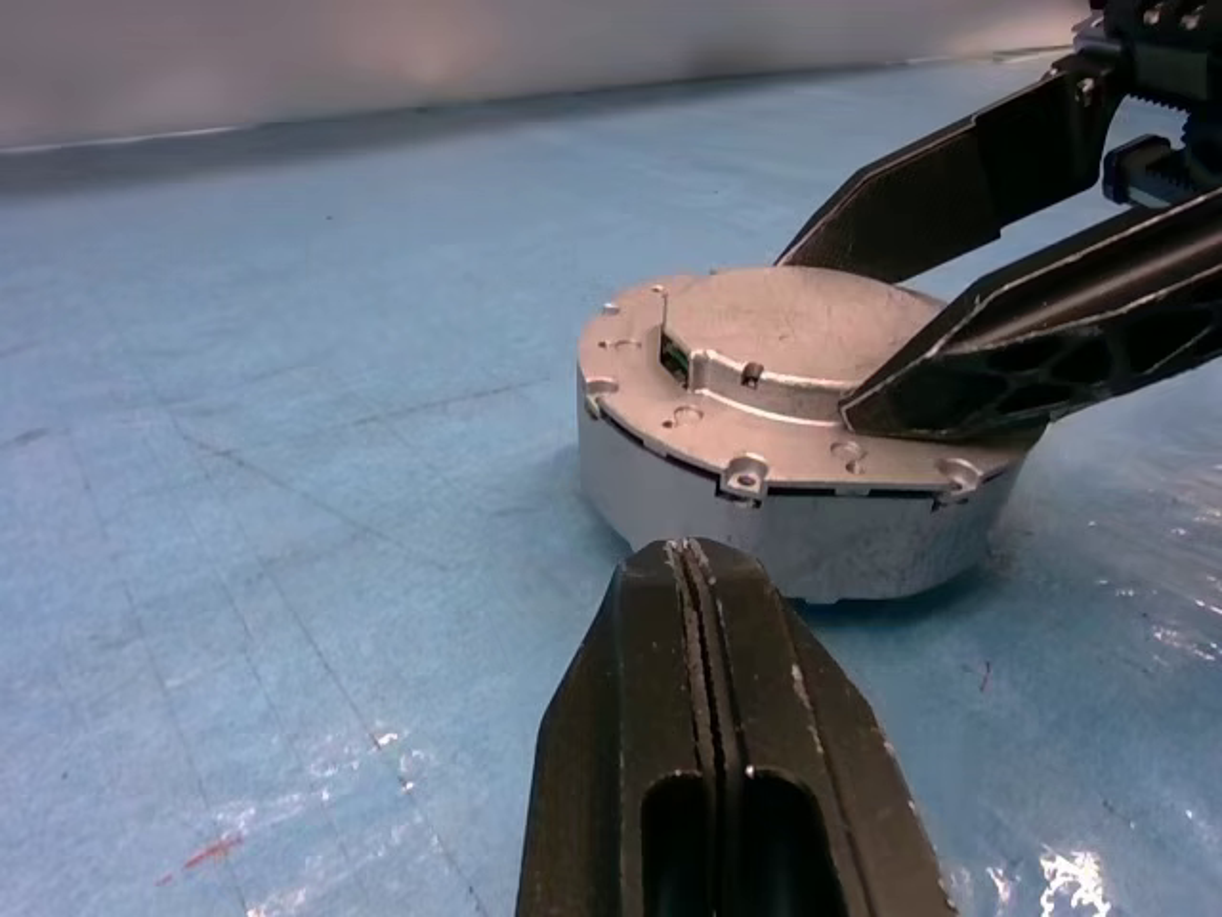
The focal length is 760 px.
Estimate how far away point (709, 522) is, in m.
0.13
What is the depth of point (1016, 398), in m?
0.12
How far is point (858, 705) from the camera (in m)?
0.07
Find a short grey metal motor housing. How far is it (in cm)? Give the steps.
Location: (715, 377)
Opposite edges: (580, 360), (1009, 492)
Size in the image = sqrt((1009 - 580)**2 + (492 - 360)**2) = 449 px
True size ~ 8.2 cm
Distance from the camera = focal length * true size / size in the image = 760 * 8.2 / 449 = 13.9 cm
